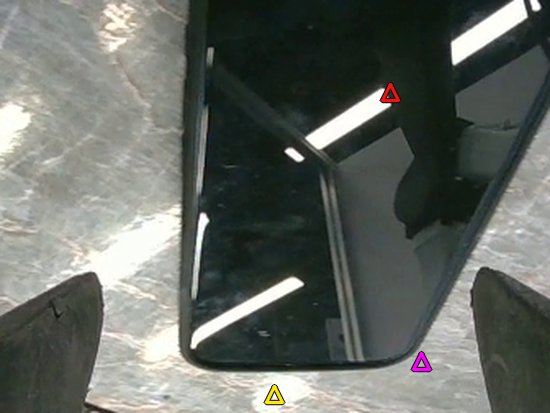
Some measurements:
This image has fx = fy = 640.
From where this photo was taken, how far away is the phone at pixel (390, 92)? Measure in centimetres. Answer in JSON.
{"answer_cm": 13.3}
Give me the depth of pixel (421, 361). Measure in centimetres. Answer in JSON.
{"answer_cm": 23.5}
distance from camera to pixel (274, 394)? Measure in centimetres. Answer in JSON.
{"answer_cm": 24.3}
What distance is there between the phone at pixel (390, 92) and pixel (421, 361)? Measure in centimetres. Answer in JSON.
{"answer_cm": 13.3}
